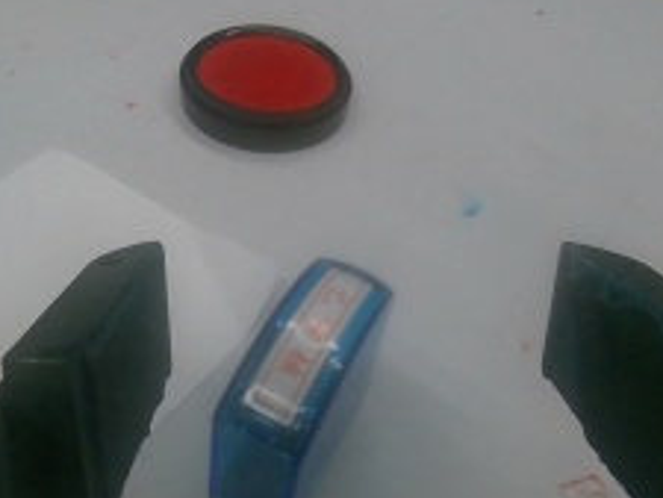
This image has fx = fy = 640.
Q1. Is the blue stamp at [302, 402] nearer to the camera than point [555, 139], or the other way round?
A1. The blue stamp at [302, 402].

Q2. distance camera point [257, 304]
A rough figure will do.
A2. Roughly 200 millimeters.

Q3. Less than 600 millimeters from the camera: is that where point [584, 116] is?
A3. Yep.

